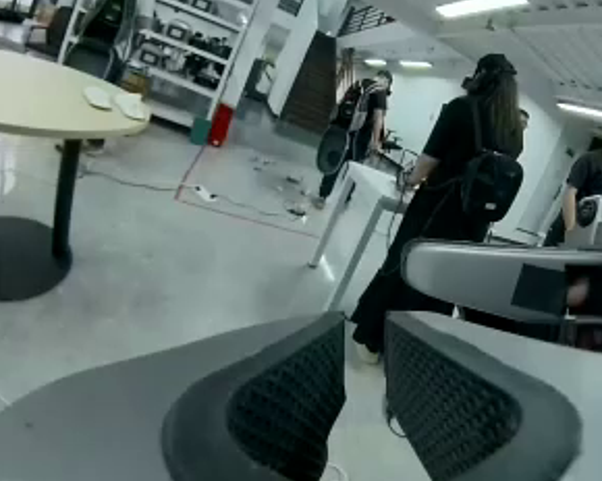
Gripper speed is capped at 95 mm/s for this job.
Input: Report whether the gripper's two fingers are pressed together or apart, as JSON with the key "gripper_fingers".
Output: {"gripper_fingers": "apart"}
Input: What's the camera's distance to the point at <239, 303>? Round it.
Output: 5 ft
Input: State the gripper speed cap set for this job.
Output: The gripper speed is capped at 95 mm/s.
Input: depth from camera for the spot at <123, 104>
Round it.
Output: 4 ft
Input: Where along the depth axis is the point at <235, 59>, counting from the camera? Round it.
Output: 12 ft
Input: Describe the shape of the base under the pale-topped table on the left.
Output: Round and flat, like a disc
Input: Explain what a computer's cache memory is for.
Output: Cache memory keeps frequently used data close to the processor so it can be reached faster.
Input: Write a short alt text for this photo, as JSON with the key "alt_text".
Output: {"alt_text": "Tilted view past a gripper's dark textured fingers into a bright workshop, with people in black clothes, tables and stocked shelves."}
